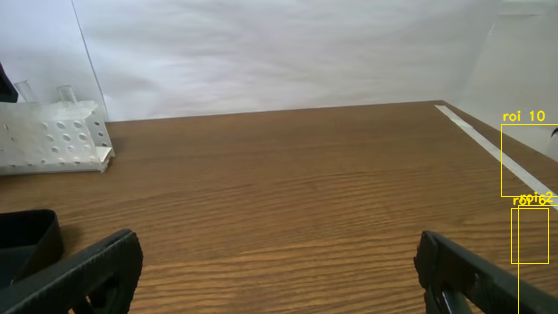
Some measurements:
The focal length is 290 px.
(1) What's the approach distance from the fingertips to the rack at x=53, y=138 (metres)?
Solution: 0.261 meters
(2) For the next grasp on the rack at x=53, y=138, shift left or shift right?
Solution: Left
